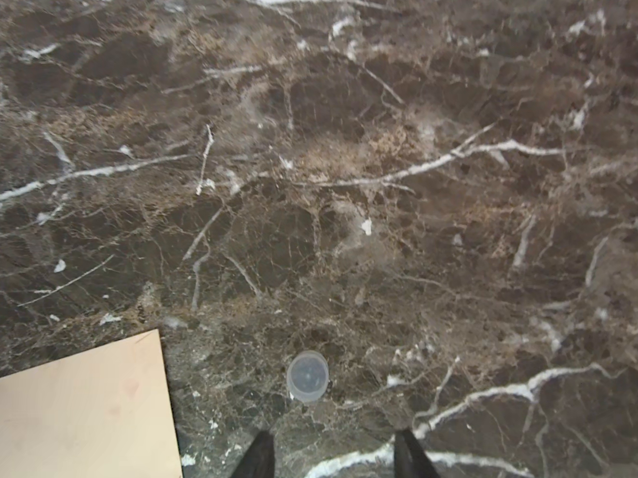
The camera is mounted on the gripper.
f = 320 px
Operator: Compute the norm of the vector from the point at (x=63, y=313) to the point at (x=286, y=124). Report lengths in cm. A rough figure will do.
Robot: 20 centimetres
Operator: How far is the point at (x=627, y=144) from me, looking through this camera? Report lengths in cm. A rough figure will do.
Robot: 26 centimetres
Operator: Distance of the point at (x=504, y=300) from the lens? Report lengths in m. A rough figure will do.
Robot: 0.23 metres
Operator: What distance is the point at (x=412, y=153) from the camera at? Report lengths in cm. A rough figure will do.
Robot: 25 centimetres
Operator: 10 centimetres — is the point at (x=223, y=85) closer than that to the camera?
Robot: No
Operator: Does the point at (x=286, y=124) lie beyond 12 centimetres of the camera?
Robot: Yes
